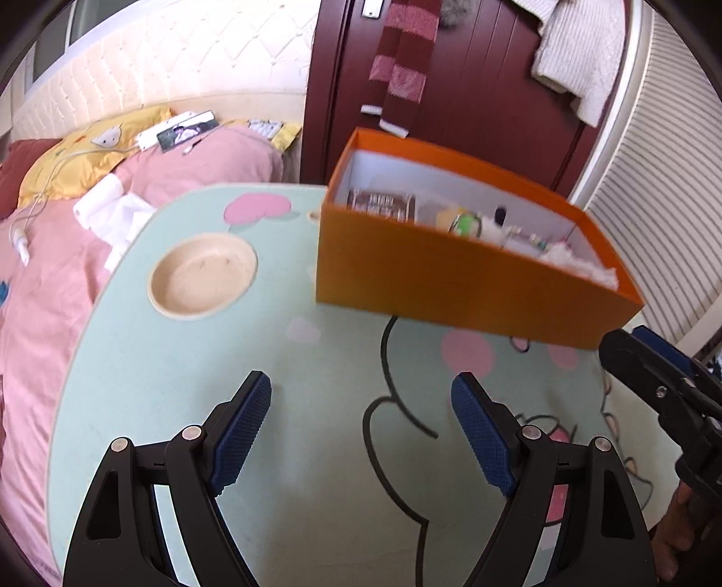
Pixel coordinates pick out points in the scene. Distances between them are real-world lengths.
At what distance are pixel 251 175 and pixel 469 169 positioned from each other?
39.4 cm

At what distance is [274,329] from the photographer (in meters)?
0.15

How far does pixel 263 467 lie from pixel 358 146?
0.23 m

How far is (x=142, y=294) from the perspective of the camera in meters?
0.15

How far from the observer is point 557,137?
0.53 meters

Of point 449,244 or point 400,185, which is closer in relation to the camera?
point 449,244

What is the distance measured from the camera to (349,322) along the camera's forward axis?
0.16 meters

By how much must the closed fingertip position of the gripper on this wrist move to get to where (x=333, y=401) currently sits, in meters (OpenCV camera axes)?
(-0.012, 0.014, -0.001)

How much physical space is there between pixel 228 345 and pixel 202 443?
8.1 cm

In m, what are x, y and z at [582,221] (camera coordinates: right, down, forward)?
(0.223, -0.080, 0.201)

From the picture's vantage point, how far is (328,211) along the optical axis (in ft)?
0.39

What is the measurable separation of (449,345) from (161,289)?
195 mm

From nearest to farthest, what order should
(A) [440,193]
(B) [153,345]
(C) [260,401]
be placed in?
1. (C) [260,401]
2. (B) [153,345]
3. (A) [440,193]

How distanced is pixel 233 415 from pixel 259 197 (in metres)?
0.20

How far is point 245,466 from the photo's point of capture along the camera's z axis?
0.10 meters

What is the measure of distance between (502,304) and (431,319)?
45 mm

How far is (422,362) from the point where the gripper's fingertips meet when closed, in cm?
4.2

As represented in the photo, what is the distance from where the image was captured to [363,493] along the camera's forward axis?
10.3cm

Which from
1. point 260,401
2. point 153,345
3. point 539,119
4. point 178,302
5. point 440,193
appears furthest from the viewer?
point 539,119

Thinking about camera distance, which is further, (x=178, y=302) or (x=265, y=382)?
(x=178, y=302)

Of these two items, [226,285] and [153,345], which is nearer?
[153,345]

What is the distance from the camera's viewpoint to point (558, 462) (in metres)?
0.05

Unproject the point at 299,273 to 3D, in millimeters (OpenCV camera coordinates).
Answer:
(-38, -19, 179)

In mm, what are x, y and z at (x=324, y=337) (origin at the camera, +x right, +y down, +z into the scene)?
(-19, 19, 152)

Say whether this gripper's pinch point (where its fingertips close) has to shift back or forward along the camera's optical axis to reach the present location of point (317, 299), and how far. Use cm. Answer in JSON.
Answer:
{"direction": "forward", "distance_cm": 3.4}

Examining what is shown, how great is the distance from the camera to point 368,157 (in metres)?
0.21

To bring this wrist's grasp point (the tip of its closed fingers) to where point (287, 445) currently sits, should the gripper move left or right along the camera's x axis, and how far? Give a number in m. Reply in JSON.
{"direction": "left", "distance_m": 0.032}
